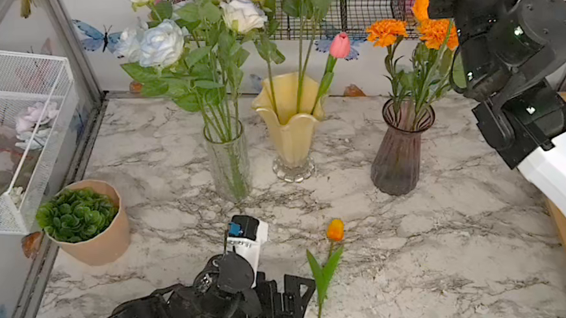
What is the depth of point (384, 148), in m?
0.976
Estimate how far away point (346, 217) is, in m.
1.013
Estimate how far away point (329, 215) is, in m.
1.020
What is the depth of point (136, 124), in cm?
118.2
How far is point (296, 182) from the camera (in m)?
1.068
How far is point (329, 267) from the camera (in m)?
0.940
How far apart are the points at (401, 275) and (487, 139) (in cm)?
48.2
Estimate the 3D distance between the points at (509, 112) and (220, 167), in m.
0.593
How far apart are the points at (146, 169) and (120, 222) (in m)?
0.247
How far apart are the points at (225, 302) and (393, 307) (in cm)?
45.8
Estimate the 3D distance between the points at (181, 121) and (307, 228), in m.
0.422
